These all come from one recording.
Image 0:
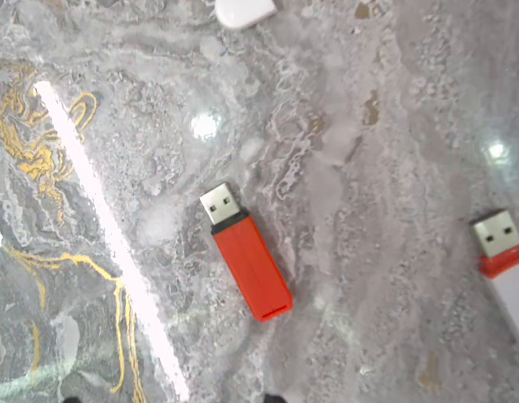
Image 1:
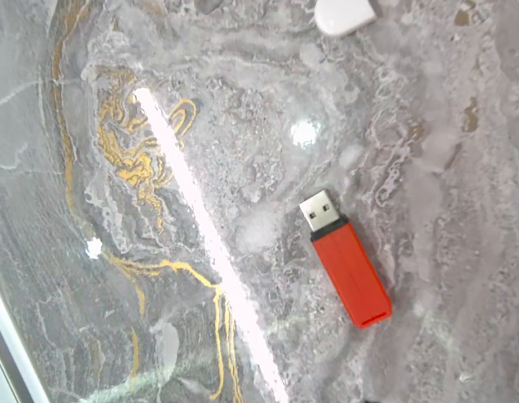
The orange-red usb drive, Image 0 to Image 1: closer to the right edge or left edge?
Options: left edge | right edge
right edge
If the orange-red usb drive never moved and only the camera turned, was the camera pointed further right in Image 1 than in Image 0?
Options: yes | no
no
